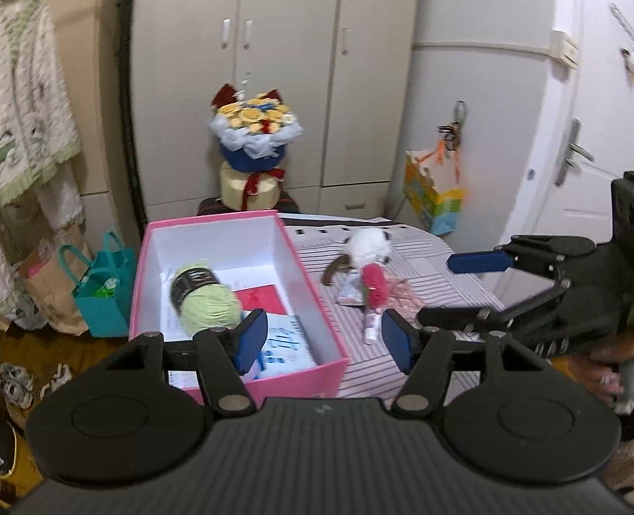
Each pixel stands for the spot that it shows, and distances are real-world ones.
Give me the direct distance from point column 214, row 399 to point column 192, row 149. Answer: 105.4 cm.
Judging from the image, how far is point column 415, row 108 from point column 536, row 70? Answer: 62.7 cm.
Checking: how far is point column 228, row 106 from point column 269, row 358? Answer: 70.0 cm.
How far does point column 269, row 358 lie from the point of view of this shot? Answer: 32.4 cm.
